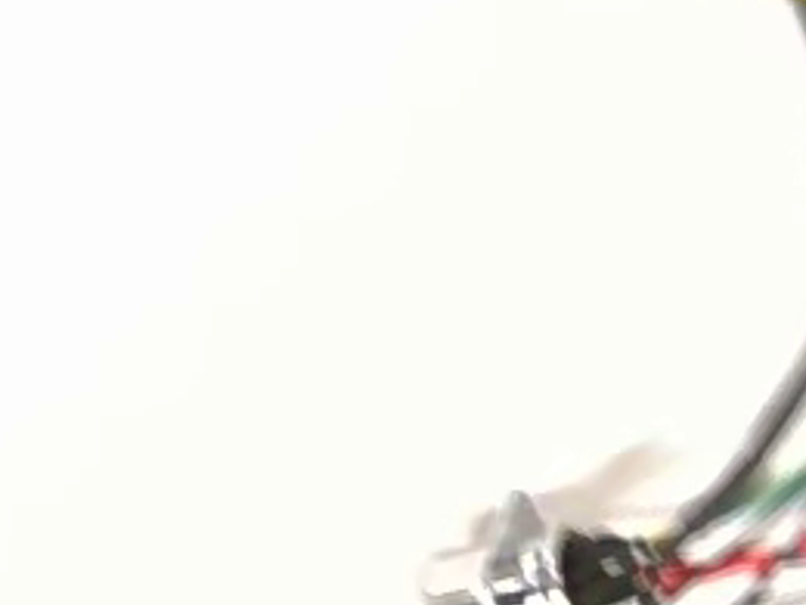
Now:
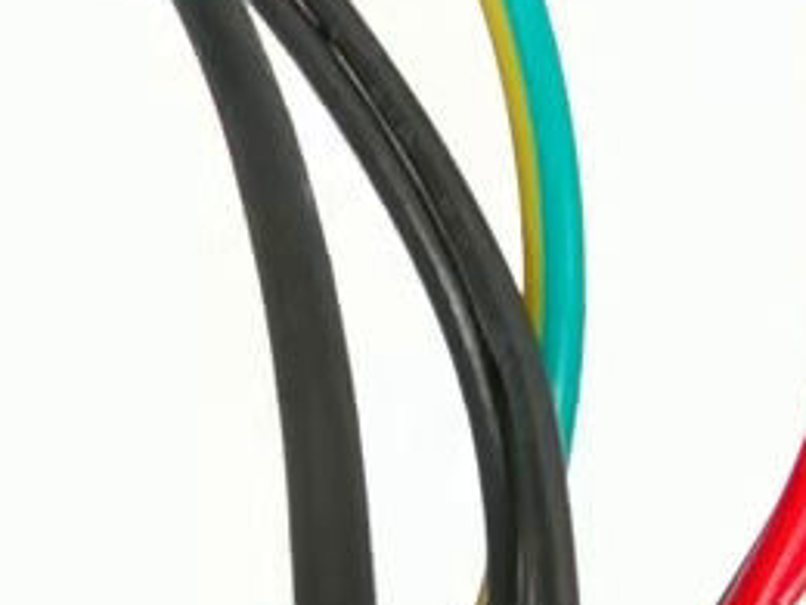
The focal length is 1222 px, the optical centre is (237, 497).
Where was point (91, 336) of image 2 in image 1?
out of view
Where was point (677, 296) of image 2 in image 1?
out of view
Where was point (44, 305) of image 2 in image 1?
out of view
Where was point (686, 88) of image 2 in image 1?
out of view
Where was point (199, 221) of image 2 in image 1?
out of view
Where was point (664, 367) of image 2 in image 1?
out of view
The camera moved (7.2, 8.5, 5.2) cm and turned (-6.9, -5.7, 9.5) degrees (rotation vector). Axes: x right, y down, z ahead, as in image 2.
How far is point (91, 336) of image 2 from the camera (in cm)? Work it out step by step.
Match in image 1: out of view, so can't triangulate
Estimated depth ≈ 26.1 cm
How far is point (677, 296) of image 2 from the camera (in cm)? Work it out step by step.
Match in image 1: out of view, so can't triangulate
Estimated depth ≈ 22.4 cm
